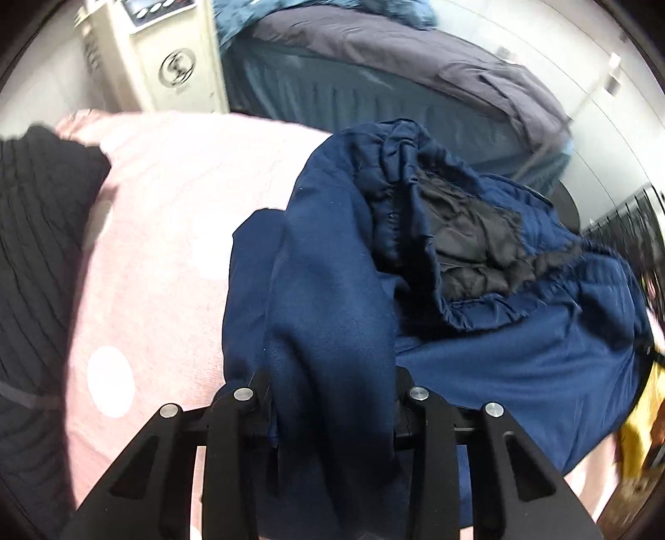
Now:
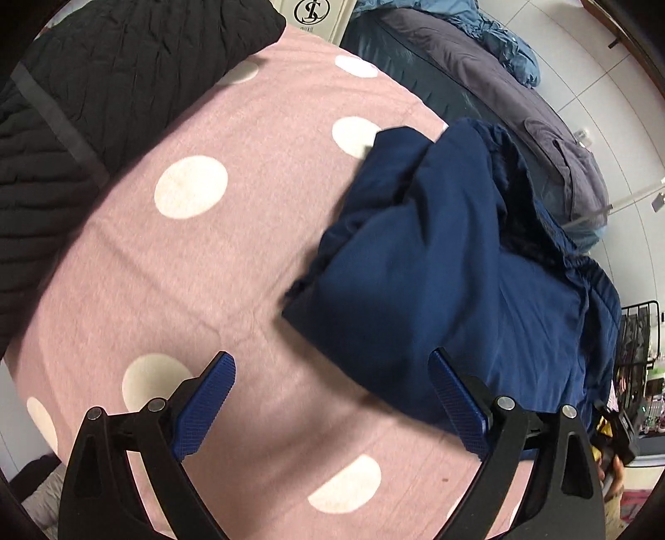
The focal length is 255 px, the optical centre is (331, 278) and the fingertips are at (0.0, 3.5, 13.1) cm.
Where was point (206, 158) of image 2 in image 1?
[107, 348]
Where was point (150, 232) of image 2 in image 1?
[107, 432]
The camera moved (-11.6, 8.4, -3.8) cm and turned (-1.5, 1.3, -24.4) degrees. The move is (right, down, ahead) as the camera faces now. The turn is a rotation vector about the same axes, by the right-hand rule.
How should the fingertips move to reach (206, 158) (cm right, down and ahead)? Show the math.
Match in image 1: (107, 348)
Lens distortion: too large to triangulate
Depth ≈ 20.6 cm
Right of the camera ≈ -12.1 cm
Down from the camera ≈ -11.6 cm
From the fingertips = (right, down, depth) - fingertips = (-12.1, -11.6, 20.6) - (0.0, 3.5, 13.1) = (-12.1, -15.1, 7.5) cm
Between the fingers? no
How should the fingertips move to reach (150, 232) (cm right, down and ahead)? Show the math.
Match in image 1: (107, 432)
Lens distortion: too large to triangulate
Depth ≈ 17.5 cm
Right of the camera ≈ -15.5 cm
Down from the camera ≈ -3.9 cm
From the fingertips = (right, down, depth) - fingertips = (-15.5, -3.9, 17.5) - (0.0, 3.5, 13.1) = (-15.5, -7.4, 4.4) cm
Between the fingers? no
